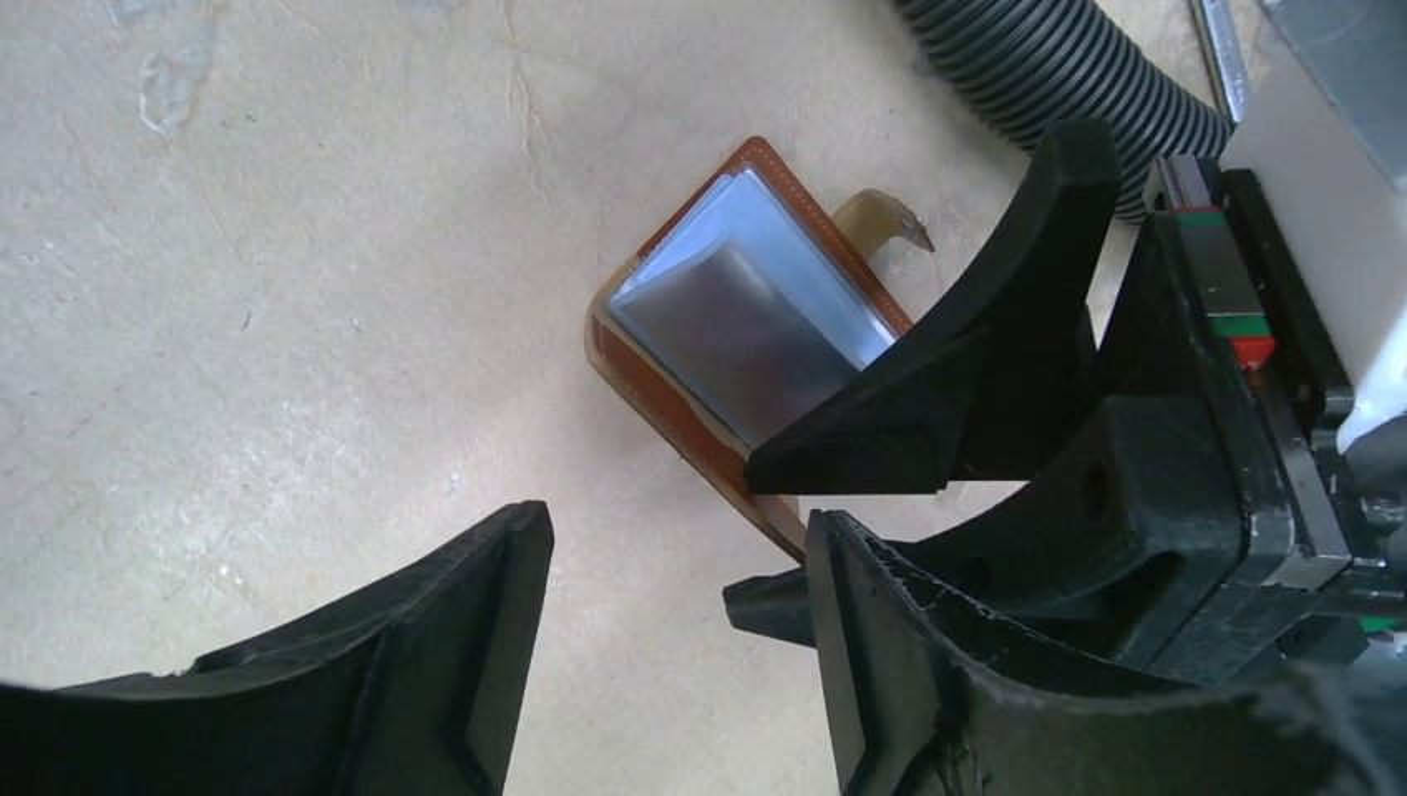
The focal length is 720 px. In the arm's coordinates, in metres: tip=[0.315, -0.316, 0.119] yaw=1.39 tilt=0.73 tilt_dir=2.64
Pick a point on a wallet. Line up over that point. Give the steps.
Wallet: pixel (745, 314)
Spot straight below the gripper: (606, 427)
Offset right in the picture: about 0.040 m
Offset up in the picture: about 0.040 m
Picture right, in the arm's axes = (cos(yaw), sin(yaw)) = (cos(1.39), sin(1.39)) = (0.180, 0.984)
Picture up, in the arm's axes = (-sin(yaw), cos(yaw)) = (-0.984, 0.180)
Move = offset right * picture right + offset up * picture up = 0.040 * (0.180, 0.984) + 0.040 * (-0.984, 0.180) = (-0.032, 0.047) m
Target = tip + move = (0.315, -0.316) + (-0.032, 0.047) = (0.283, -0.269) m
Length of the move = sqrt((-0.032)^2 + 0.047^2) = 0.057 m
Lined up already (within 0.02 m)? 0.057 >= 0.02, so no
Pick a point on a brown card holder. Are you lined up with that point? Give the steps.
Brown card holder: pixel (871, 219)
Spot straight below the gripper: (606, 427)
Offset right in the picture: about 0.096 m
Offset up in the picture: about 0.074 m
Picture right, in the arm's axes = (cos(yaw), sin(yaw)) = (cos(1.39), sin(1.39)) = (0.180, 0.984)
Picture up, in the arm's axes = (-sin(yaw), cos(yaw)) = (-0.984, 0.180)
Move = offset right * picture right + offset up * picture up = 0.096 * (0.180, 0.984) + 0.074 * (-0.984, 0.180) = (-0.056, 0.108) m
Target = tip + move = (0.315, -0.316) + (-0.056, 0.108) = (0.259, -0.208) m
Length of the move = sqrt((-0.056)^2 + 0.108^2) = 0.122 m
Lined up (within 0.02 m)? 0.122 >= 0.02, so no
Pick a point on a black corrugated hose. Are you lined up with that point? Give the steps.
Black corrugated hose: pixel (1037, 58)
Spot straight below the gripper: (606, 427)
Offset right in the picture: about 0.134 m
Offset up in the picture: about 0.123 m
Picture right, in the arm's axes = (cos(yaw), sin(yaw)) = (cos(1.39), sin(1.39)) = (0.180, 0.984)
Picture up, in the arm's axes = (-sin(yaw), cos(yaw)) = (-0.984, 0.180)
Move = offset right * picture right + offset up * picture up = 0.134 * (0.180, 0.984) + 0.123 * (-0.984, 0.180) = (-0.097, 0.154) m
Target = tip + move = (0.315, -0.316) + (-0.097, 0.154) = (0.218, -0.162) m
Length of the move = sqrt((-0.097)^2 + 0.154^2) = 0.182 m
Lined up (within 0.02 m)? 0.182 >= 0.02, so no
